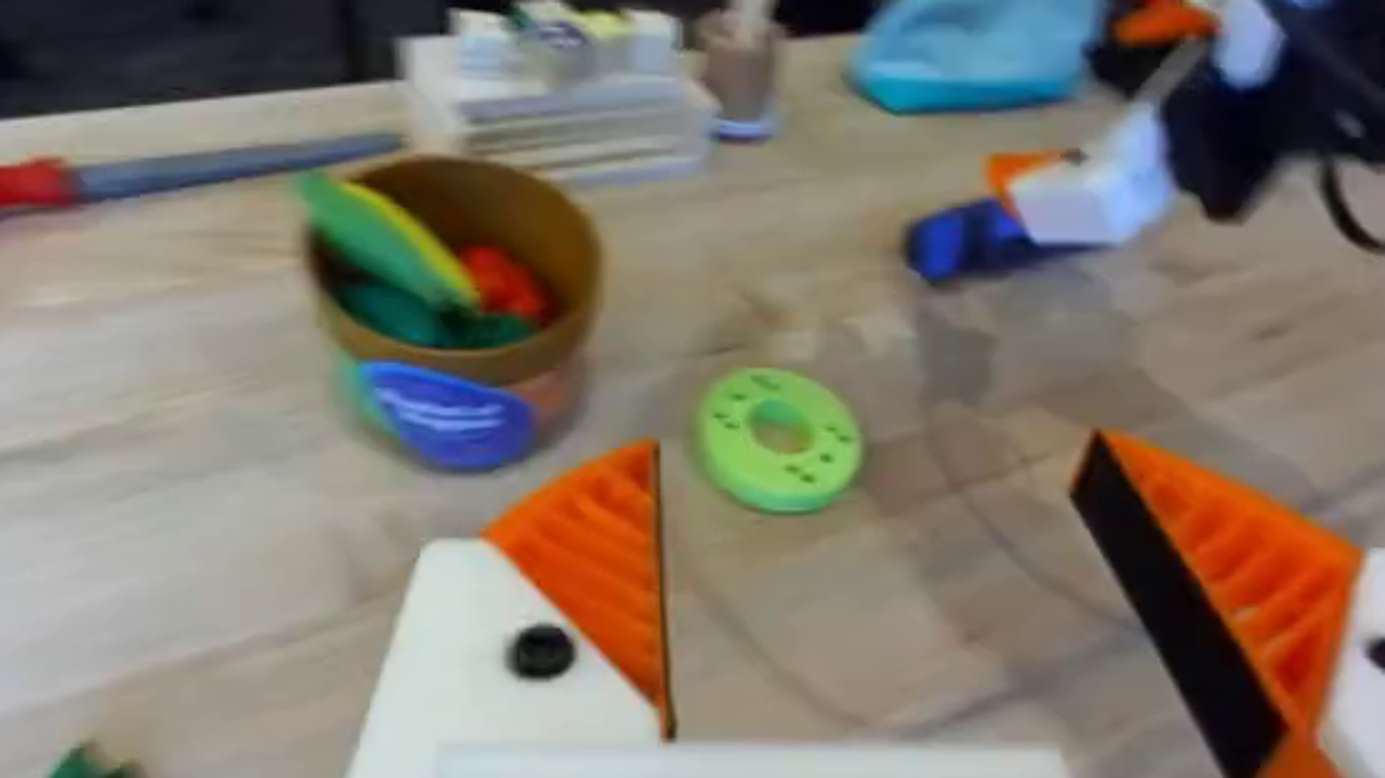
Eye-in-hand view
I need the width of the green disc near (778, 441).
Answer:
My estimate is 0.091 m.
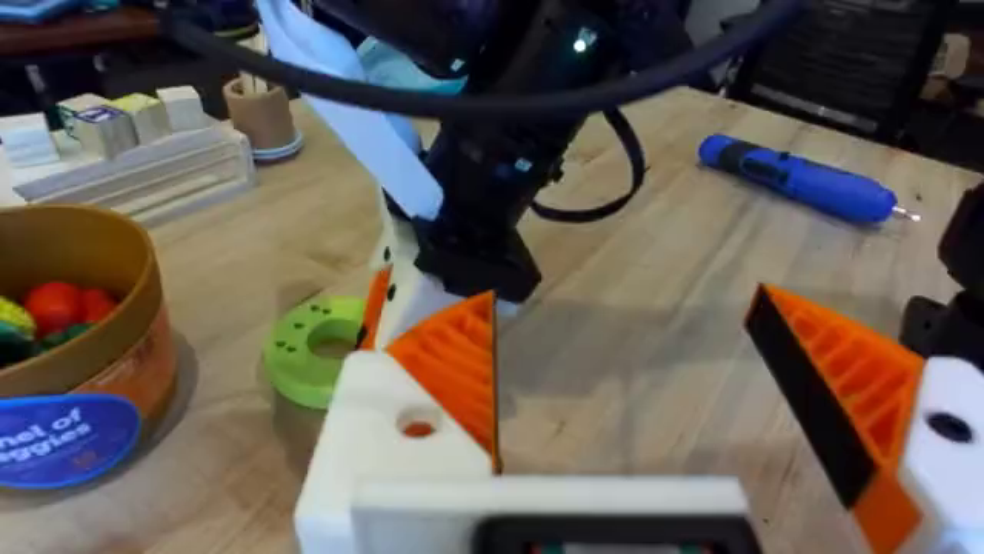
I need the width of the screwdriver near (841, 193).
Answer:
My estimate is 0.043 m.
